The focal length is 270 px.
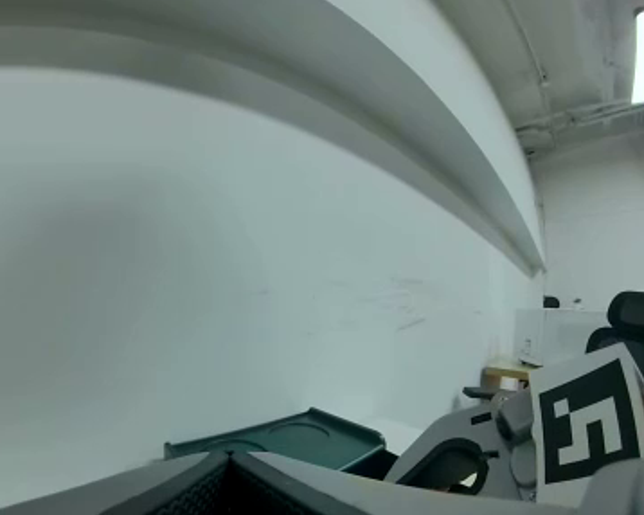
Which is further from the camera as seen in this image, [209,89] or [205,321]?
[209,89]

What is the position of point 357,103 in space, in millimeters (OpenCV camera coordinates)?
(103, -385, 690)

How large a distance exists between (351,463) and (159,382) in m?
0.252

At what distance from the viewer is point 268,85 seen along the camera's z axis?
495mm

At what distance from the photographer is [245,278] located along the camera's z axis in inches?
14.83

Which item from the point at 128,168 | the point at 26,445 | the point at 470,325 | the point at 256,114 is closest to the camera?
the point at 26,445

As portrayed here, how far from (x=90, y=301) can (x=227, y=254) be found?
0.626 ft

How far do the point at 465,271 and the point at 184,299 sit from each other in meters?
1.057

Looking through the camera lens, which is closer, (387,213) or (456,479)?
(456,479)

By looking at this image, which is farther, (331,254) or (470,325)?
(470,325)

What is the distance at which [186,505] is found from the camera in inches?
2.10

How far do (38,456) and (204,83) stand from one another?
0.581 m

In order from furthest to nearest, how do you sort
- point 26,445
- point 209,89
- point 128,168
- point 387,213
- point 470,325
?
point 470,325 > point 387,213 > point 209,89 > point 128,168 > point 26,445

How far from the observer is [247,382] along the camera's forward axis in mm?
348

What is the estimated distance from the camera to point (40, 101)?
0.694ft

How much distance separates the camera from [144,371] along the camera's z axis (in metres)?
0.250

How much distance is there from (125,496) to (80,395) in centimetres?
26.4

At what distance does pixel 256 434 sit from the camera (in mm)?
307

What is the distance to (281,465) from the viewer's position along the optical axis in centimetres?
8.2

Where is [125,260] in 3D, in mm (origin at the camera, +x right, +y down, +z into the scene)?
(-224, -6, 261)

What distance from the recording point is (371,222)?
635mm

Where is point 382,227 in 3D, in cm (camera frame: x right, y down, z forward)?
(13.9, -6.9, 66.3)

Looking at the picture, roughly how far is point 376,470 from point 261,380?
8.05 inches
